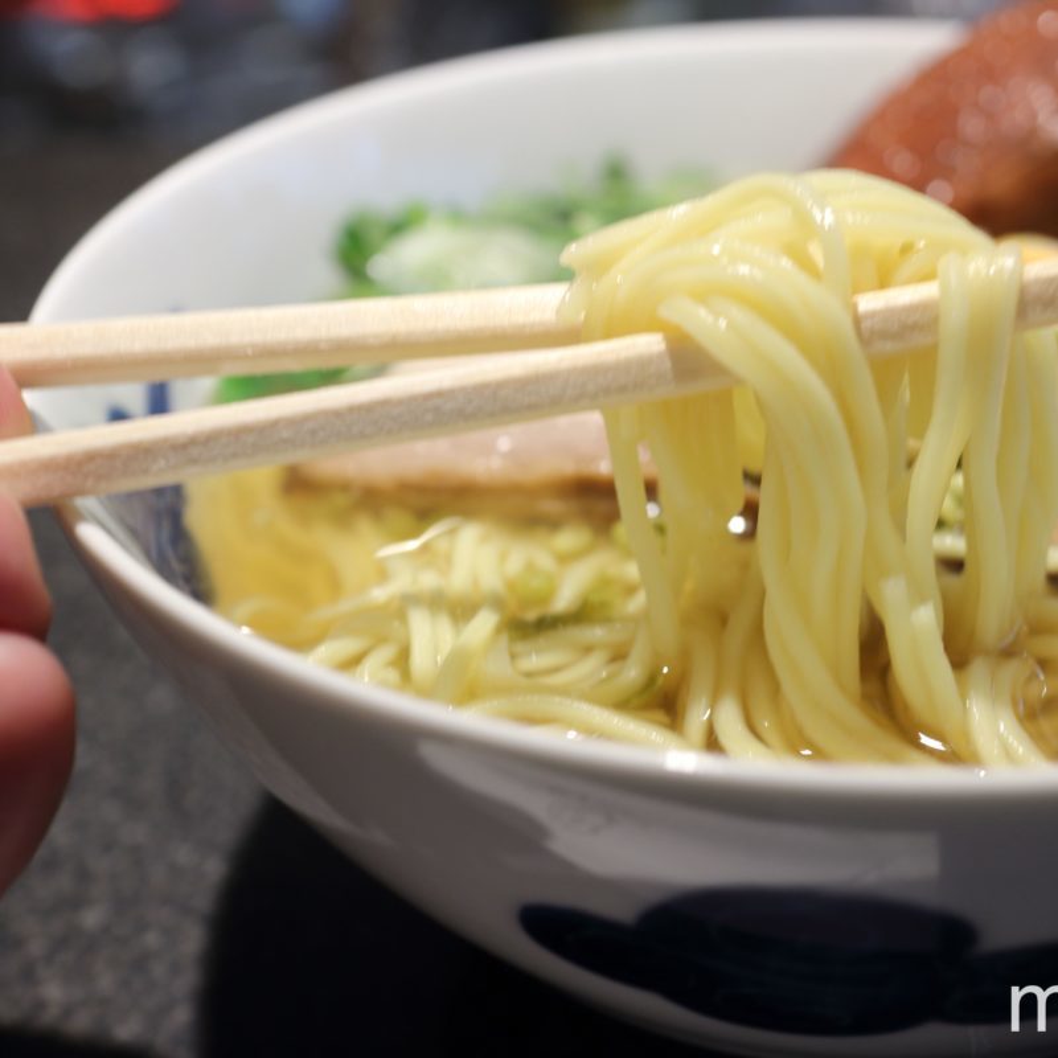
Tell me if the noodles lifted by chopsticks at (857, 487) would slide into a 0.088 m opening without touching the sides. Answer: yes
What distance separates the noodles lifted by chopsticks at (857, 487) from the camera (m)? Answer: 0.200 m
